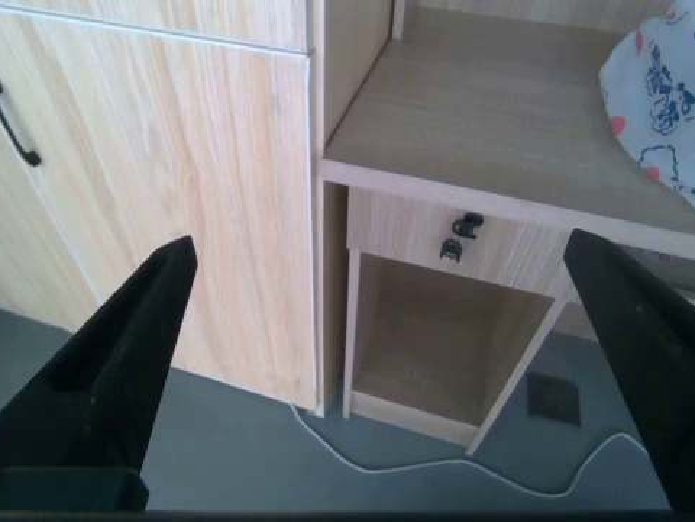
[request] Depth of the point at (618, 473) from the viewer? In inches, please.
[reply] 39.1 in.
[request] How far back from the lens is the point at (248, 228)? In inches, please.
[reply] 25.3 in.
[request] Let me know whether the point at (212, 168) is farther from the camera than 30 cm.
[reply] Yes.
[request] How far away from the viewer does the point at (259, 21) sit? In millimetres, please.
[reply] 445 mm.
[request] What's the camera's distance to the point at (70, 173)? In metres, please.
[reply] 0.661 m.
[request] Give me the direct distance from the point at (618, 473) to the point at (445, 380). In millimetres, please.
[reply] 413 mm.
